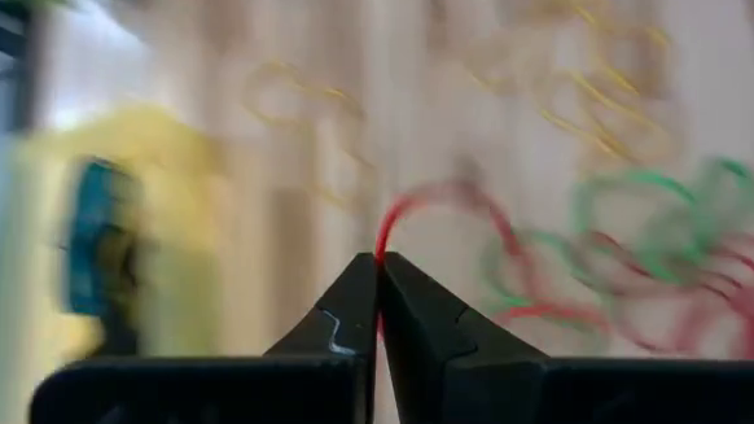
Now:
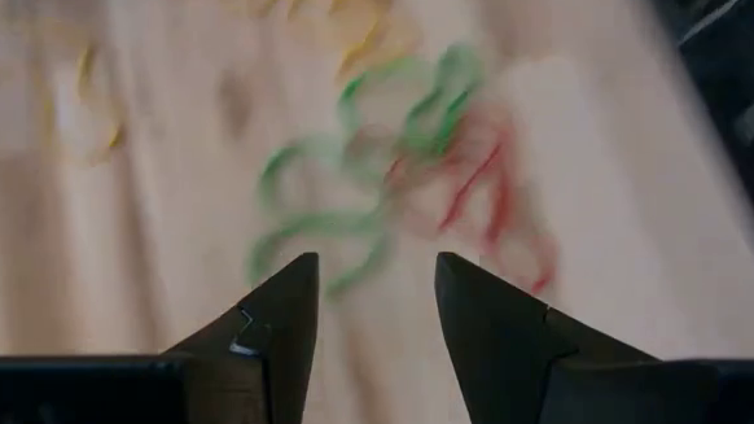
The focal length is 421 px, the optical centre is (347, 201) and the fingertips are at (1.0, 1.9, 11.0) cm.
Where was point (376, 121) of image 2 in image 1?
[612, 223]
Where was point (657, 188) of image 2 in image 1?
out of view
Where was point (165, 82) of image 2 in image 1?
[410, 149]
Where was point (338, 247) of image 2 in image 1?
[550, 337]
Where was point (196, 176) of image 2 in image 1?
[427, 241]
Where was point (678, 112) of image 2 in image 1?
out of view
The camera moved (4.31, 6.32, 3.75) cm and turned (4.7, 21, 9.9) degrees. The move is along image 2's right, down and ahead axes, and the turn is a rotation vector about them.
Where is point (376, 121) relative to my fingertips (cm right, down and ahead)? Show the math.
Match in image 1: (612, 223)
Lens distortion: small
With the camera's turn undone = (612, 223) rotated by (-4.7, -21, -9.9) degrees = (434, 225)
Shift in y = 225 - 121 = 104 px
Pixels from centre = 225 - 201 = 24 px
Depth = (focal length * move down - pixels from centre * move ahead) / shift = (421 * 6.32 - 24 * 3.75) / 104 = (2660.72 - 90) / 104 = 2570.72 / 104 = 24.7 cm
Right of the camera = (x - centre x) * depth / focal length = (376 - 347) * 24.7 / 421 = 1.7 cm
Down from the camera = (y - centre y) * depth / focal length = (121 - 201) * 24.7 / 421 = -4.7 cm
From the fingertips = (right, down, depth) - fingertips = (1.7, -4.7, 24.7) - (1.0, 1.9, 11.0) = (0.7, -6.6, 13.7) cm
Between the fingers? no
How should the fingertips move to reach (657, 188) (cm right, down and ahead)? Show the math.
Match in image 1: out of view, so can't triangulate
Depth ≈ 23.0 cm
Right of the camera ≈ 17.2 cm
Down from the camera ≈ -0.7 cm
From the fingertips = (right, down, depth) - fingertips = (17.2, -0.7, 23.0) - (1.0, 1.9, 11.0) = (16.2, -2.6, 12.0) cm
Between the fingers? no
